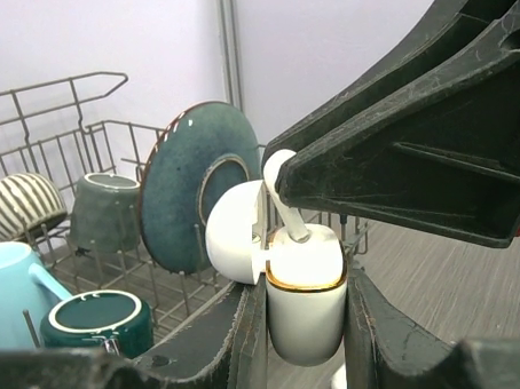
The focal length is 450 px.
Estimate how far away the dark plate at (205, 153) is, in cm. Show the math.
Real size: about 19.5 cm
Edge pixels: (151, 256), (237, 109)
Size in pixels = sqrt((237 - 151)^2 + (256 - 109)^2) = 170 px
Distance from the camera = focal length * real size / size in pixels = 450 * 19.5 / 170 = 51.6 cm
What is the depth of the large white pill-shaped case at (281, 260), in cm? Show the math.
Real size: about 5.2 cm
Edge pixels: (230, 190), (340, 339)
Size in pixels = sqrt((340 - 230)^2 + (339 - 190)^2) = 185 px
Distance from the camera = focal length * real size / size in pixels = 450 * 5.2 / 185 = 12.6 cm
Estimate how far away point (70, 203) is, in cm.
71.7
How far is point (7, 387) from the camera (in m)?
0.032
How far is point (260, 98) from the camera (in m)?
0.975
